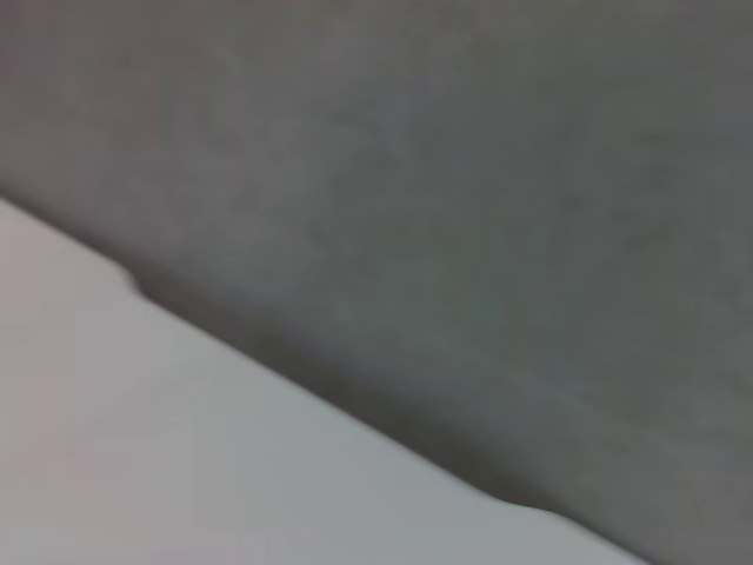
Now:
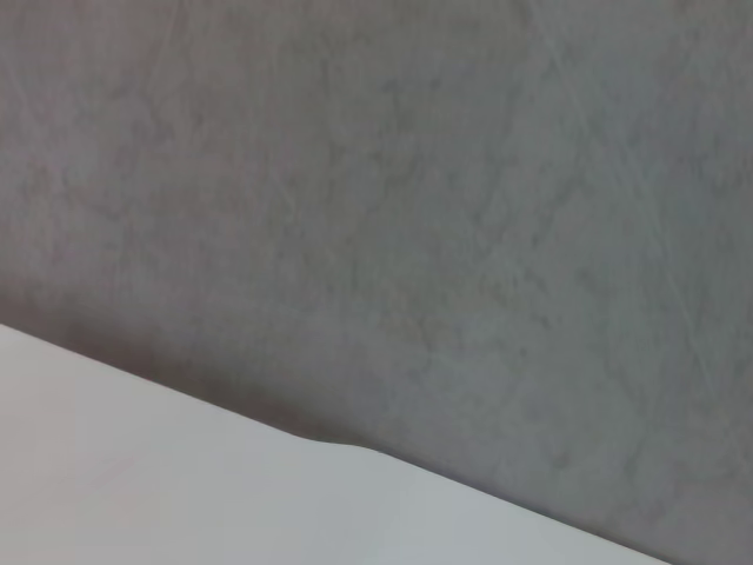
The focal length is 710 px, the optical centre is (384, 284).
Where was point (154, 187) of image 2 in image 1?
[365, 222]
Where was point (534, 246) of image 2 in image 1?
out of view
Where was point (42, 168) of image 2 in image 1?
[258, 190]
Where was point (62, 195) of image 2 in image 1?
[275, 218]
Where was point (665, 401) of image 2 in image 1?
out of view
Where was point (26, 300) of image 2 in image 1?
[231, 311]
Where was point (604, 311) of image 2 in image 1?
out of view
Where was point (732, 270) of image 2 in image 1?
out of view
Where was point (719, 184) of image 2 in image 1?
out of view
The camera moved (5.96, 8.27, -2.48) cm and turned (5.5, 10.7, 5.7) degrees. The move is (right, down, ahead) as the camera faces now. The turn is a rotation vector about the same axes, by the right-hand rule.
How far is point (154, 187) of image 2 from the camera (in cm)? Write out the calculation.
Same point in image 1: (365, 222)
Lens distortion: small
Without the rotation = (365, 222) rotated by (-5.5, -10.7, -5.7) degrees = (228, 299)
Disparity in y = 299 − 187 = 112 px
Pixels from centre = 299 − 284 = 15 px
Depth = (focal length × move down − pixels from centre × move ahead) ÷ disparity = (710 × 8.27 − 15 × (-2.48)) ÷ 112 = (5871.7 − (-37.2)) ÷ 112 = 5908.9 ÷ 112 = 52.8 cm
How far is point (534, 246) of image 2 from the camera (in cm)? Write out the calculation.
Same point in image 1: out of view, so can't triangulate
Estimated depth ≈ 47.5 cm
